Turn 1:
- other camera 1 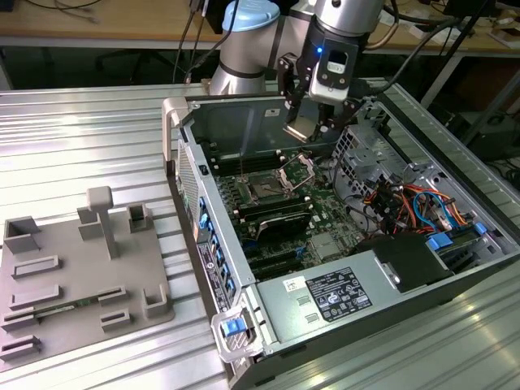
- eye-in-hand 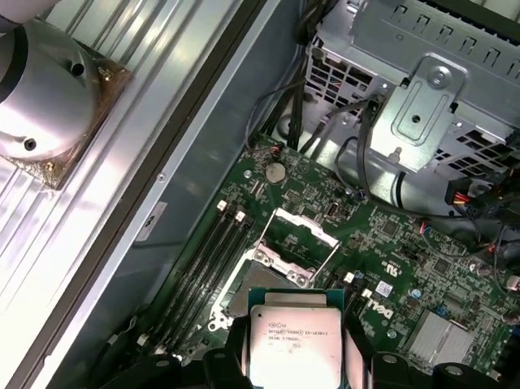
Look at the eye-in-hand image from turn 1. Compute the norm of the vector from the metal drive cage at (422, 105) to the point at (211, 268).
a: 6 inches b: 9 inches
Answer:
b
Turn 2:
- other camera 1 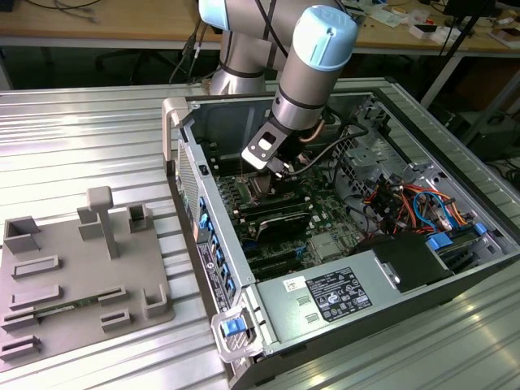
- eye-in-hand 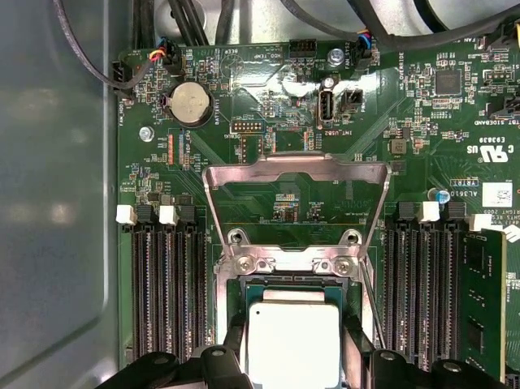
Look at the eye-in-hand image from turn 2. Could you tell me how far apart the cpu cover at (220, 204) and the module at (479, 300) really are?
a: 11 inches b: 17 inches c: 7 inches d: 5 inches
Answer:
d
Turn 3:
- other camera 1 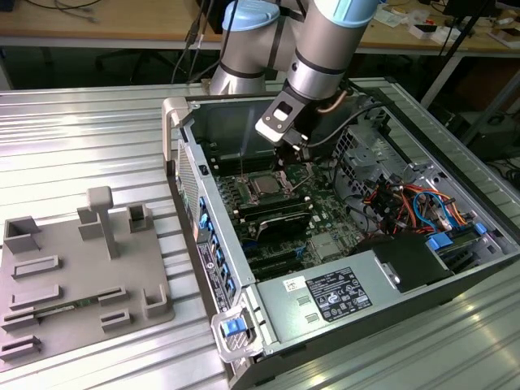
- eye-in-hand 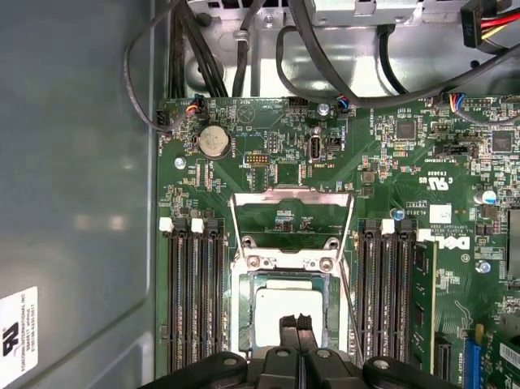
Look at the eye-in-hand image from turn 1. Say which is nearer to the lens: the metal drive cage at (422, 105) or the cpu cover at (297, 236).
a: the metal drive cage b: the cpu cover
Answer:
a
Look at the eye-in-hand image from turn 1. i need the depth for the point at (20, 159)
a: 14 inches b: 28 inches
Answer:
a
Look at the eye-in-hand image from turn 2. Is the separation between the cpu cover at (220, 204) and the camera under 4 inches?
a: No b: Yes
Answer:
a
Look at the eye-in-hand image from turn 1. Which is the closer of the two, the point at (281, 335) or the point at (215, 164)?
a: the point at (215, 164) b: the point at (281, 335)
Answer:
b
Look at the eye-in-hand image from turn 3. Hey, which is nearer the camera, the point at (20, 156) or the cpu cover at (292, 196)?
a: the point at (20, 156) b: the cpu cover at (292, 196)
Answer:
a
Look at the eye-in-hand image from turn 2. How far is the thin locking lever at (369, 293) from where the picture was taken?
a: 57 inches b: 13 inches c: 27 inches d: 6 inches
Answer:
d
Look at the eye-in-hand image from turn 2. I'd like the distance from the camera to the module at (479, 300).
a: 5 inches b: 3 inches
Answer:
a
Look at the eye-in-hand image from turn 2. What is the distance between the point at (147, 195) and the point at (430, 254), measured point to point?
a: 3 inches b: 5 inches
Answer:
b
